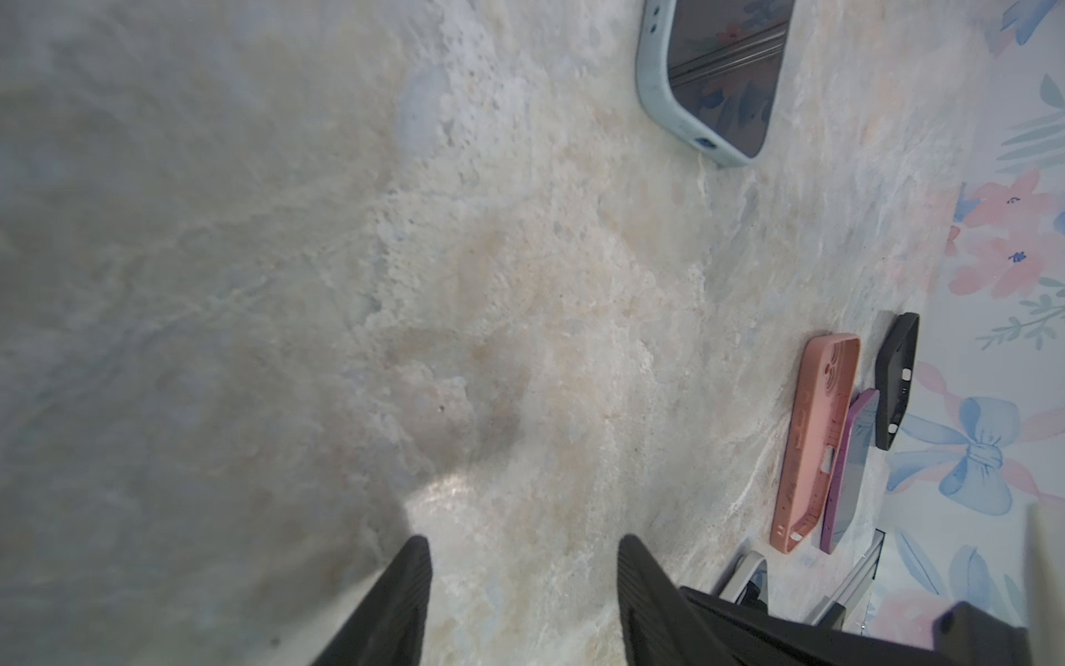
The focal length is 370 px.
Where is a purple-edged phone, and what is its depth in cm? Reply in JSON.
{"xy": [860, 426], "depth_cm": 33.0}
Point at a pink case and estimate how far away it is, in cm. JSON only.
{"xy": [830, 357], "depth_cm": 26.3}
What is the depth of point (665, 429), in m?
0.166
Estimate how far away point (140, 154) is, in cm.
6.1
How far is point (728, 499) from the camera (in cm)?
21.8
